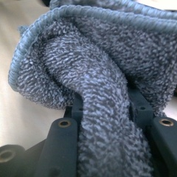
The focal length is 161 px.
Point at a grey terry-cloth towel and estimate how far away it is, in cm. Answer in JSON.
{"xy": [101, 62], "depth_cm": 8.0}
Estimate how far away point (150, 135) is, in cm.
7.0
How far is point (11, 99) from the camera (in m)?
0.13
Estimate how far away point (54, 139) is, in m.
0.06
